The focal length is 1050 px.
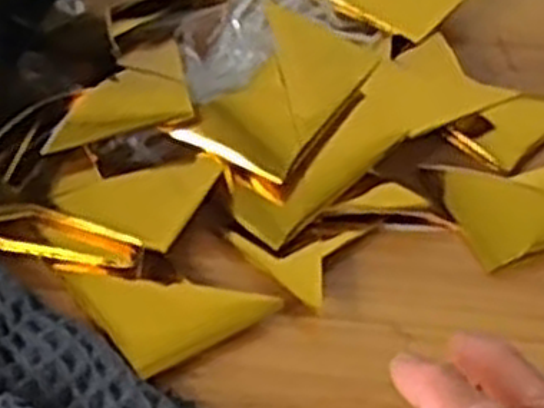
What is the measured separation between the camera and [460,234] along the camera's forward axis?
0.539 meters

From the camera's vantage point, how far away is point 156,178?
20.64 inches

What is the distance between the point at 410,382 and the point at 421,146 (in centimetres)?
25.2

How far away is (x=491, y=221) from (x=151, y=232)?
0.173m

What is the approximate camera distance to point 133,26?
59.4 centimetres

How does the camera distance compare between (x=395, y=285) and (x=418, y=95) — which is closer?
(x=395, y=285)

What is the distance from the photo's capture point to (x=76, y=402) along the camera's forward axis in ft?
1.436

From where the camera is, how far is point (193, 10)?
2.041ft

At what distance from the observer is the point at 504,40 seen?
0.649 metres

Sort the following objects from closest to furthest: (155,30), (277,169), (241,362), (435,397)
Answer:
(435,397), (241,362), (277,169), (155,30)

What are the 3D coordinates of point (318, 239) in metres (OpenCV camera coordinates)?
(0.023, 0.018, 0.528)

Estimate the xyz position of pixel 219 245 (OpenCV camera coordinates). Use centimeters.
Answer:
(-2.6, 2.1, 52.1)

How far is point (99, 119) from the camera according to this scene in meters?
0.530

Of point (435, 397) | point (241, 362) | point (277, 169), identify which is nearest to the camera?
point (435, 397)

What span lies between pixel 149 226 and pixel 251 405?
9.8 cm

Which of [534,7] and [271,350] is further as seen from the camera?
[534,7]

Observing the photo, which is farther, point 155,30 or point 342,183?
point 155,30

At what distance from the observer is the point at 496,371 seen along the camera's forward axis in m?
0.343

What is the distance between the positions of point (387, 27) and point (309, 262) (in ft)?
0.597

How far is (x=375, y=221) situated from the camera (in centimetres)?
53.8

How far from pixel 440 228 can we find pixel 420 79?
0.089 metres

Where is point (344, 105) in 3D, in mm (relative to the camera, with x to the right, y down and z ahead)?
(36, -49, 535)
